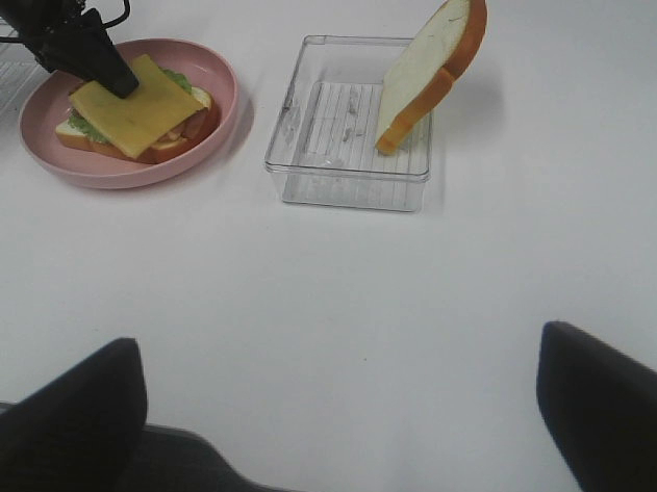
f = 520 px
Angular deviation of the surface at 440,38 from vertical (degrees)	33 degrees
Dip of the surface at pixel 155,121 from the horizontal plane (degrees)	5 degrees
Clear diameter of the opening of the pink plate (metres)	0.194 meters
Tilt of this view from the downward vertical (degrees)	37 degrees
